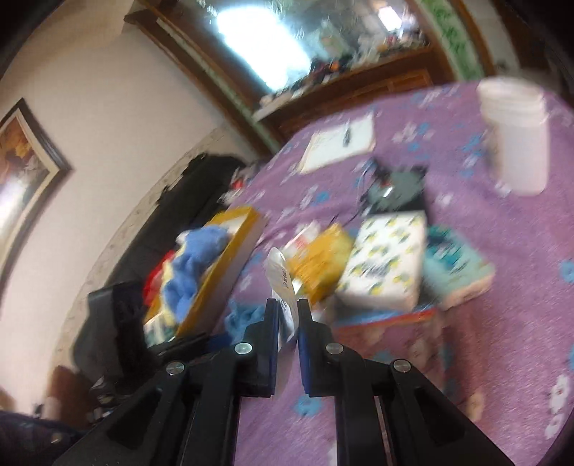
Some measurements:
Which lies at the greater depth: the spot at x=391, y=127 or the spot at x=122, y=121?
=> The spot at x=122, y=121.
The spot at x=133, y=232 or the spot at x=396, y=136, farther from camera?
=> The spot at x=133, y=232.
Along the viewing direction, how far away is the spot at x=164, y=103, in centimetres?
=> 129.0 centimeters.
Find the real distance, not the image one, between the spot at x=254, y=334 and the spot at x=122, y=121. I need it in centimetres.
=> 181.2 centimeters.
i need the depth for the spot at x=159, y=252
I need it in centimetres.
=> 114.3 centimeters.
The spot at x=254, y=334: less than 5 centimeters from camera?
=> No.
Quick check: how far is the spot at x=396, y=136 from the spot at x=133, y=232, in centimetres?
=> 151.5 centimeters.
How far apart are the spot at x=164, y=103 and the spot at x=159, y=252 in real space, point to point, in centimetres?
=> 120.6 centimeters.
